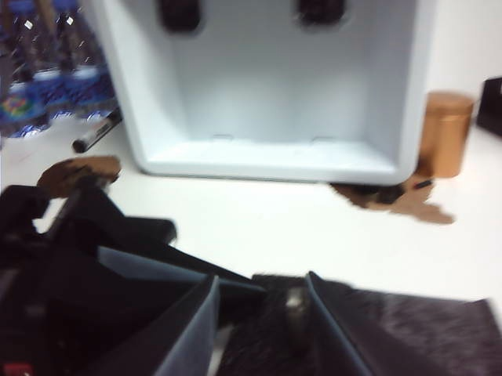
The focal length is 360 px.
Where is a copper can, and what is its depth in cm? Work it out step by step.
Pixel: (449, 115)
Opposite edges: (438, 177), (452, 92)
Apparent size = sqrt((452 - 438)^2 + (177 - 92)^2) = 86 px
Physical size: about 7.0 cm
Depth = focal length * physical size / apparent size = 360 * 7.0 / 86 = 29.3 cm
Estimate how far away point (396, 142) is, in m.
0.276
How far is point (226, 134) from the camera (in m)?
0.349
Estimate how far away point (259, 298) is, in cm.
14.1
